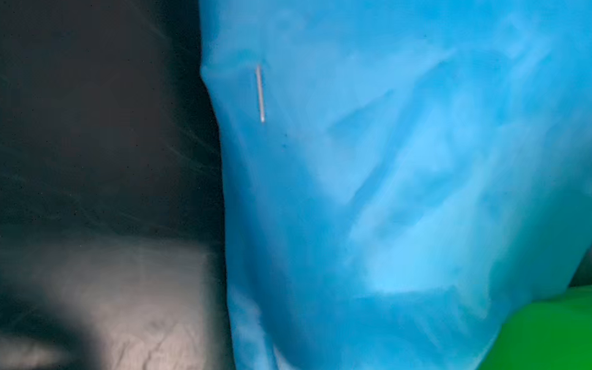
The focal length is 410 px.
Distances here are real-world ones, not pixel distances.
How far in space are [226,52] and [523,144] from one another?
4.53 inches

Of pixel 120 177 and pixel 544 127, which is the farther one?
pixel 544 127

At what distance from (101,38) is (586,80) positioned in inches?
6.50

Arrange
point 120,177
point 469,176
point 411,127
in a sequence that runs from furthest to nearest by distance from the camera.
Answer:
point 469,176, point 411,127, point 120,177

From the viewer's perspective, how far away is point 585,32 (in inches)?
5.86

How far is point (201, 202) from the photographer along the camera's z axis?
0.11m

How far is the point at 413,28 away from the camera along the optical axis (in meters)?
0.11

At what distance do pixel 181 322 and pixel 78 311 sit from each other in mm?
28

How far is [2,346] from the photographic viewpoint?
0.285 ft

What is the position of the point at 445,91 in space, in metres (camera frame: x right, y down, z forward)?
(0.042, -0.025, 0.121)

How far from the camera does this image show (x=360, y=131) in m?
0.11

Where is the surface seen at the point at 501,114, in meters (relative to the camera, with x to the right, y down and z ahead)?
(0.066, -0.021, 0.139)

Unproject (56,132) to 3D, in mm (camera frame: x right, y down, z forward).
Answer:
(-50, -10, 82)

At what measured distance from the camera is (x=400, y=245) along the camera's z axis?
0.426 ft

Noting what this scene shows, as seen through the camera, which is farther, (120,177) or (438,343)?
(438,343)

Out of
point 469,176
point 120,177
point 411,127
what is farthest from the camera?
point 469,176

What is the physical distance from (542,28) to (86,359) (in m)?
0.16

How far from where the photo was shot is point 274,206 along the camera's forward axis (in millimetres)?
100

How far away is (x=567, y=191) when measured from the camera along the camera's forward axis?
7.15 inches

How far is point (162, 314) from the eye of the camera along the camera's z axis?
109mm

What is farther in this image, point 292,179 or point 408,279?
point 408,279

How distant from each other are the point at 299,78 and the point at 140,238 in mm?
53

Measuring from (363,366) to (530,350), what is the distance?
97 mm
